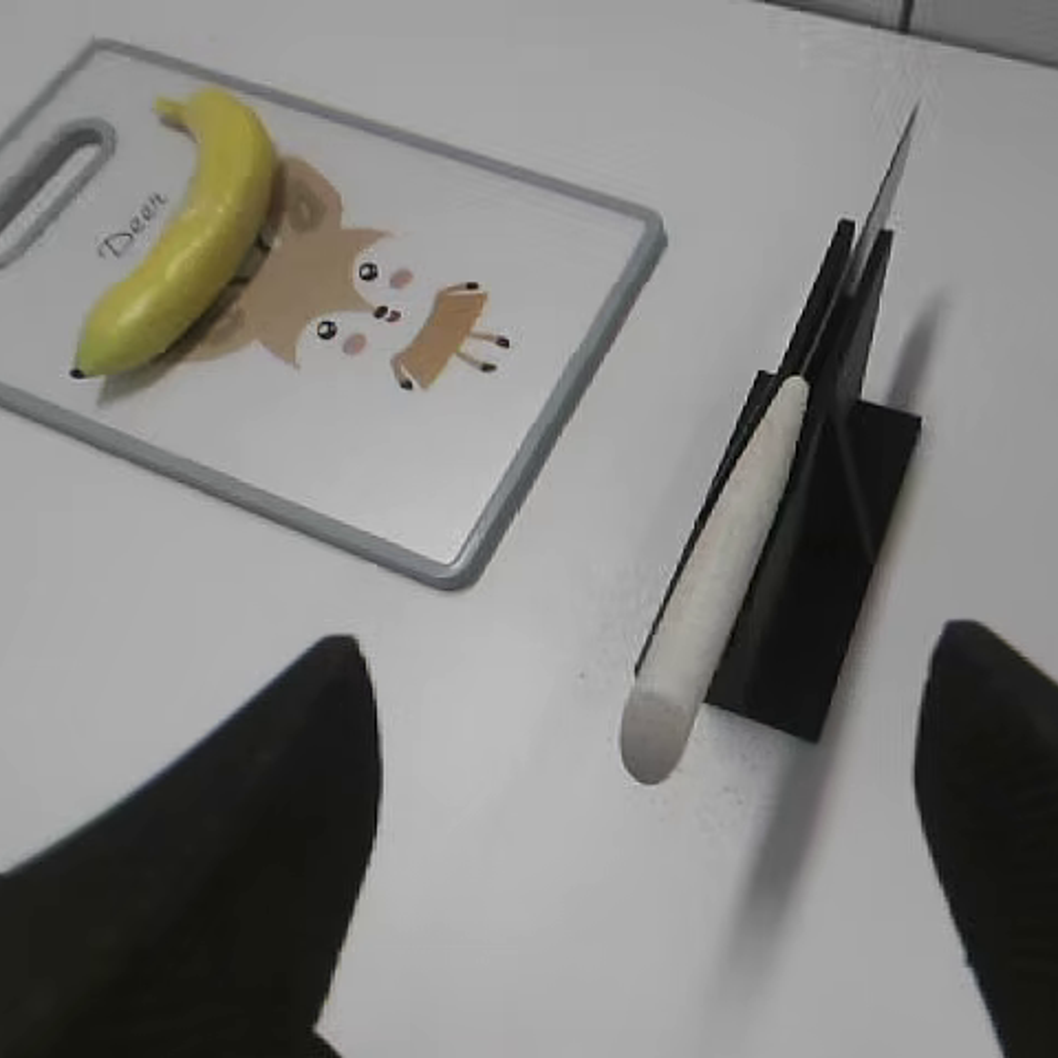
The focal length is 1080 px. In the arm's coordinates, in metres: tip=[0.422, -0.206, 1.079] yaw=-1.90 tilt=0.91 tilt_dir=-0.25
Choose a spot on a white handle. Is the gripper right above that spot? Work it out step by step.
White handle: pixel (695, 627)
Where the gripper would land: (722, 944)
Gap right in the image ≈ -0.001 m
Gap up in the image ≈ 0.067 m
Image right, in the arm's axes = (cos(yaw), sin(yaw)) = (cos(-1.90), sin(-1.90)) = (-0.323, -0.946)
Image up, in the arm's axes = (-sin(yaw), cos(yaw)) = (0.946, -0.323)
Move = gap right × image right + gap up × image up = -0.001 × (-0.323, -0.946) + 0.067 × (0.946, -0.323) = (0.064, -0.021) m
New position = tip + move = (0.422, -0.206) + (0.064, -0.021) = (0.486, -0.227) m
Length of the move = √(0.064² + (-0.021)²) = 0.067 m
Lined up (within 0.02 m)? 0.067 ≥ 0.02, so no
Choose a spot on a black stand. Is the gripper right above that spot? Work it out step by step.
Black stand: pixel (787, 640)
Where the gripper would land: (722, 944)
Gap right in the image ≈ 0.031 m
Gap up in the image ≈ 0.112 m
Image right, in the arm's axes = (cos(yaw), sin(yaw)) = (cos(-1.90), sin(-1.90)) = (-0.323, -0.946)
Image up, in the arm's axes = (-sin(yaw), cos(yaw)) = (0.946, -0.323)
Move = gap right × image right + gap up × image up = 0.031 × (-0.323, -0.946) + 0.112 × (0.946, -0.323) = (0.096, -0.066) m
New position = tip + move = (0.422, -0.206) + (0.096, -0.066) = (0.518, -0.272) m
Length of the move = √(0.096² + (-0.066)²) = 0.116 m
Lined up (within 0.02 m)? 0.116 ≥ 0.02, so no
